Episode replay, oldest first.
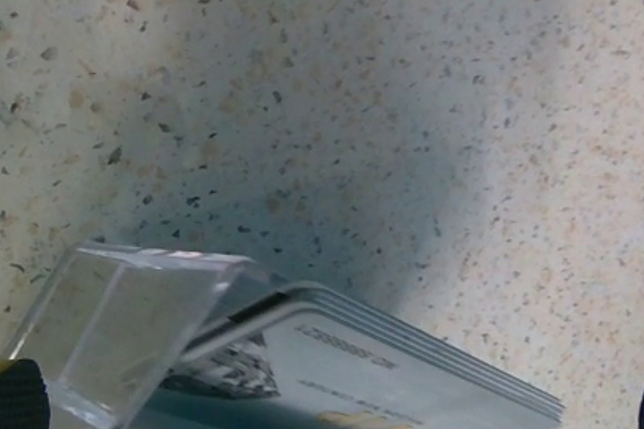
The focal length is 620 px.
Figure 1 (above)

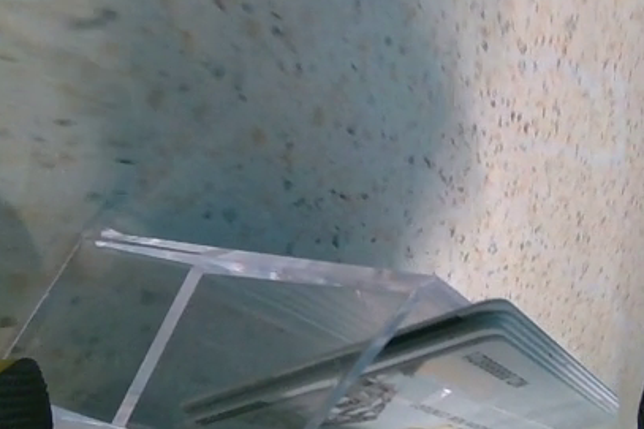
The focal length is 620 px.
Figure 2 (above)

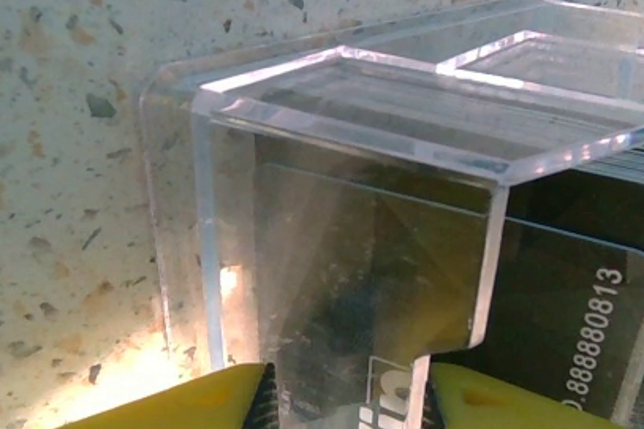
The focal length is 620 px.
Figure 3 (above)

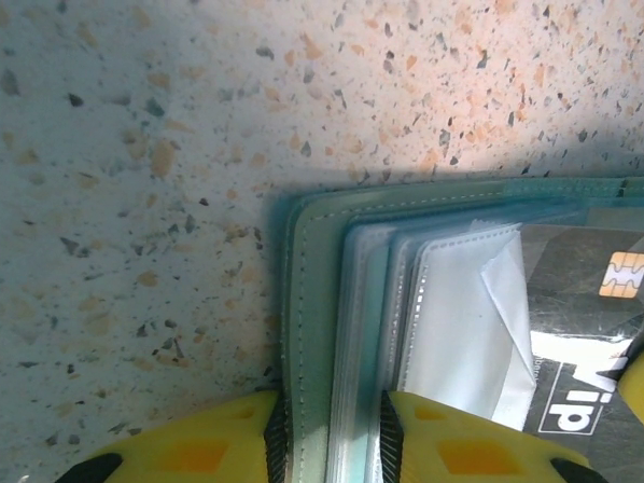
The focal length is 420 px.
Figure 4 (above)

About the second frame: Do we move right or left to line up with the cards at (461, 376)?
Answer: right
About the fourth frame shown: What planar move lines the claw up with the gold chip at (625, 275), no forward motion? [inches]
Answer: right 2.6 inches / up 1.0 inches
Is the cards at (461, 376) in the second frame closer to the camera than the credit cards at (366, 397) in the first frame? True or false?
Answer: true
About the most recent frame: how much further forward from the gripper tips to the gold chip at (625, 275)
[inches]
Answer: around 0.6 inches
